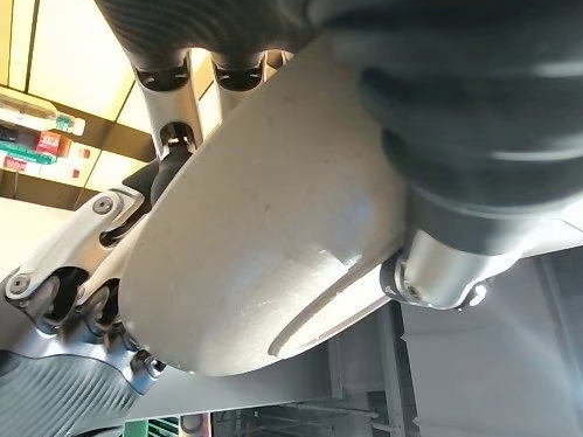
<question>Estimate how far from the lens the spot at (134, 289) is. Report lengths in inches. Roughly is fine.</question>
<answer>Approx. 4 inches.</answer>
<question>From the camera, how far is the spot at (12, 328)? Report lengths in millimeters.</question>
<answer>Approx. 118 millimeters.</answer>
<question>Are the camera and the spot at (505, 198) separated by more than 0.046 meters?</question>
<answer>Yes.</answer>
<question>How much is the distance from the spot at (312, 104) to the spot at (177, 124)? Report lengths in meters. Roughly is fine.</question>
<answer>Approx. 0.07 meters.</answer>
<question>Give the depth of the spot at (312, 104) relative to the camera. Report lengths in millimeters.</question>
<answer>Approx. 78 millimeters.</answer>
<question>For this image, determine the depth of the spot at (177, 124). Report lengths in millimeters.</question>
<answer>Approx. 131 millimeters.</answer>
